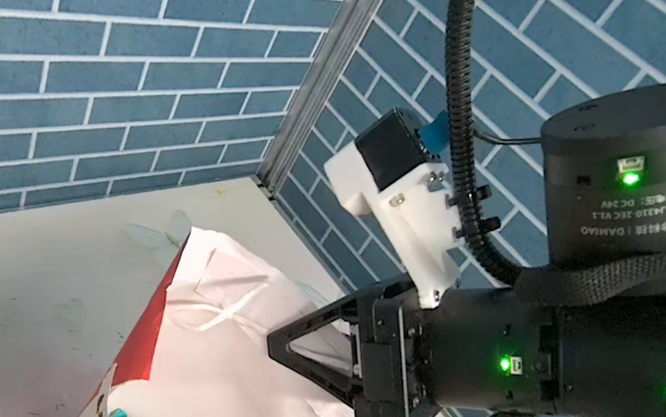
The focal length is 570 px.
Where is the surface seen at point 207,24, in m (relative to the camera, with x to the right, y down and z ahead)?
(-0.152, -0.193, 0.688)

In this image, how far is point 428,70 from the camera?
0.81 meters

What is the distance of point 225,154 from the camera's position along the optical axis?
2.849 feet

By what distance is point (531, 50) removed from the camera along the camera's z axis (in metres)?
0.74

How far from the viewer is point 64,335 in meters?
0.53

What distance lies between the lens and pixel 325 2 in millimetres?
816

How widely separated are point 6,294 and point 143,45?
0.29m

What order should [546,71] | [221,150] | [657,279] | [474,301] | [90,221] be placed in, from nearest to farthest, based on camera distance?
[657,279]
[474,301]
[90,221]
[546,71]
[221,150]

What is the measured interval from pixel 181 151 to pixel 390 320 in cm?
58.0

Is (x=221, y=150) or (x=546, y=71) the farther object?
(x=221, y=150)

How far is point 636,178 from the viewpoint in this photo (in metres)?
0.22

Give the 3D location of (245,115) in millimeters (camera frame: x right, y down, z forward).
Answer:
(-132, -117, 843)

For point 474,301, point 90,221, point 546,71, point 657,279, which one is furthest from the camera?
point 546,71

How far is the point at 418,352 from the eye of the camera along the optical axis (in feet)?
0.94

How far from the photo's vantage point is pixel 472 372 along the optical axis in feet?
0.90

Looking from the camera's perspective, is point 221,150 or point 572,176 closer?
point 572,176

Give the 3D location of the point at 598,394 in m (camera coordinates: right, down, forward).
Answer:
(0.100, 0.071, 0.249)

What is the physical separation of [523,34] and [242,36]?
314 mm

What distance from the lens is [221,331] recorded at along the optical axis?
0.34m

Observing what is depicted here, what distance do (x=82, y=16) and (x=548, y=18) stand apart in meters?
0.49

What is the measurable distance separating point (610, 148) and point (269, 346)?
186 millimetres

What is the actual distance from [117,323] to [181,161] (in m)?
0.29
